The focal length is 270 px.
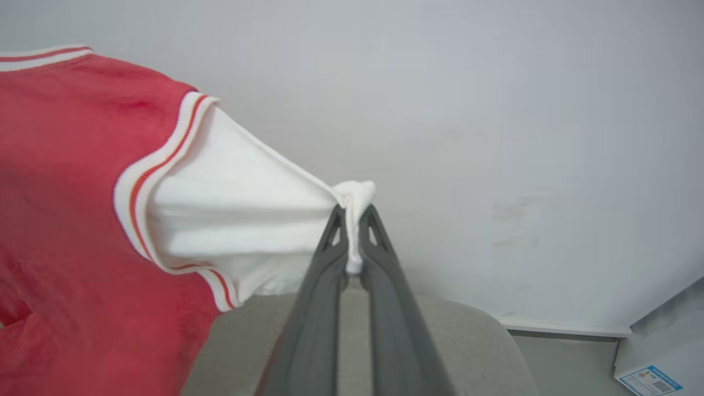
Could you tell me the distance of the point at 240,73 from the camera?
0.380 metres

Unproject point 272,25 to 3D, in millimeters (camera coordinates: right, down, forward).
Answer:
(-102, -222, 344)

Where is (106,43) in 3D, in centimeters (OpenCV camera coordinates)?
(-34.5, -21.5, 36.1)

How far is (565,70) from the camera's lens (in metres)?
0.363

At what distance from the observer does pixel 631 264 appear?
22.87 inches

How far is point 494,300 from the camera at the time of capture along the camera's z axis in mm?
666

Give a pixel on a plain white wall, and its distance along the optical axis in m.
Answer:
[494,109], 0.398 m

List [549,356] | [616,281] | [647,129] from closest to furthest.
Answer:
[647,129]
[616,281]
[549,356]

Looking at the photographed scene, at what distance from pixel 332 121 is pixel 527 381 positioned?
47.6 centimetres

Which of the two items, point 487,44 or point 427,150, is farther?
point 427,150

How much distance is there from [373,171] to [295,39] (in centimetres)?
22.8

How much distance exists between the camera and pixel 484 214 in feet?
1.668

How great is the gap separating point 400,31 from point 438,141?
0.170 meters

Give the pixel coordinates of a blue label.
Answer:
[650, 381]

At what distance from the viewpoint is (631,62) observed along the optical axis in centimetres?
35.0

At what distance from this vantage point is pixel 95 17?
0.342 m

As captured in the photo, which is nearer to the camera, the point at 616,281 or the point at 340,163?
the point at 340,163

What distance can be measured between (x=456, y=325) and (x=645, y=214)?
447 mm

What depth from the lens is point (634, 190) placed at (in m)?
0.468
